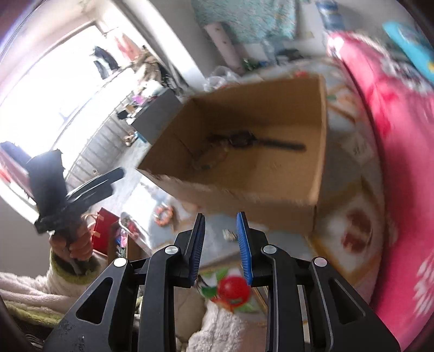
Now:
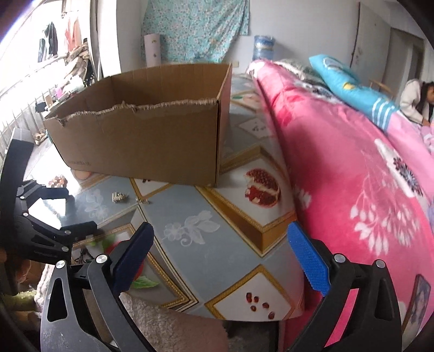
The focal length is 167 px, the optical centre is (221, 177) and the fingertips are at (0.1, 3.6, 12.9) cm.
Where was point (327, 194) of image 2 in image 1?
[410, 243]
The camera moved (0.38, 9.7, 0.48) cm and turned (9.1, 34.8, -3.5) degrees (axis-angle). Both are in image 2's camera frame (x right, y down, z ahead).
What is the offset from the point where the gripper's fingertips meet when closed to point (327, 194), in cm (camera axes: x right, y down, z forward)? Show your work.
In image 1: (410, 243)
Lens distortion: too large to triangulate
Depth by eye ≈ 19.3 cm
Right of the camera ≈ 14.3 cm
Down from the camera ≈ 2.3 cm
Offset = (right, down, depth) - fingertips = (14.3, 2.3, 19.3) - (0.1, 3.6, 12.9) = (14.2, -1.3, 6.4) cm
Between the fingers? no
